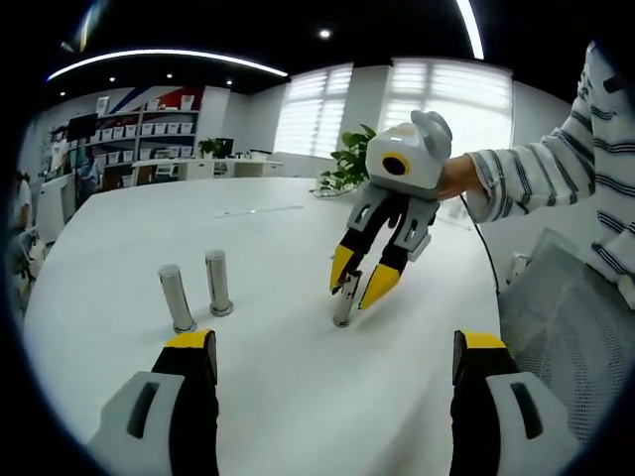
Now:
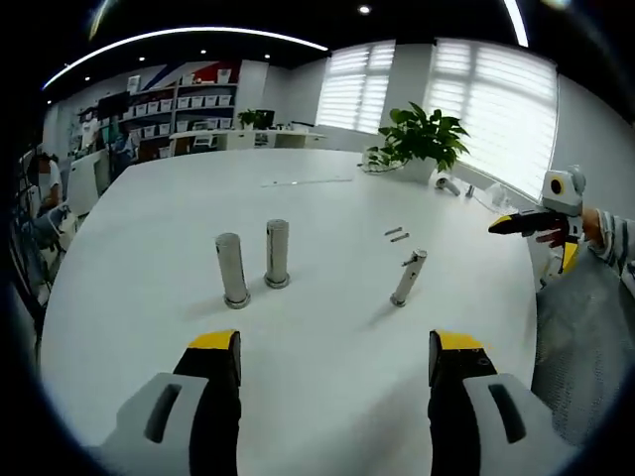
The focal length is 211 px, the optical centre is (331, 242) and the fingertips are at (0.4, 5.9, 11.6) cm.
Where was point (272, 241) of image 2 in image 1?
[211, 271]
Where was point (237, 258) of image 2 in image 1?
[179, 288]
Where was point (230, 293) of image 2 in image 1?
[177, 321]
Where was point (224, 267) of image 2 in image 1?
[168, 296]
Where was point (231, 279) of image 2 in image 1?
[176, 308]
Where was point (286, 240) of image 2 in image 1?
[224, 270]
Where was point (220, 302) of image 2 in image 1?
[170, 330]
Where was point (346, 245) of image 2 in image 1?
[290, 271]
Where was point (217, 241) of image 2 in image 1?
[160, 272]
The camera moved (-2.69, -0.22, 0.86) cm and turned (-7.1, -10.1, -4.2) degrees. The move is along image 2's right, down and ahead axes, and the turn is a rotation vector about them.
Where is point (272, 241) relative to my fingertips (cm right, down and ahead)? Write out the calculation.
Match in image 1: (211, 271)
Lens distortion: too large to triangulate
Estimated depth ≈ 17.5 cm
Right of the camera = (x - centre x) * depth / focal length = (272 - 331) * 17.5 / 211 = -4.9 cm
Down from the camera = (y - centre y) * depth / focal length = (241 - 242) * 17.5 / 211 = -0.1 cm
From the fingertips = (right, down, depth) - fingertips = (-4.9, -0.1, 17.5) - (0.4, 5.9, 11.6) = (-5.3, -6.0, 5.9) cm
Between the fingers? no
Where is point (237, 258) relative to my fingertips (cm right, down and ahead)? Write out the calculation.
Match in image 1: (179, 288)
Lens distortion: too large to triangulate
Estimated depth ≈ 15.0 cm
Right of the camera ≈ -7.2 cm
Down from the camera ≈ 1.2 cm
From the fingertips = (right, down, depth) - fingertips = (-7.2, 1.2, 15.0) - (0.4, 5.9, 11.6) = (-7.6, -4.7, 3.4) cm
Between the fingers? no
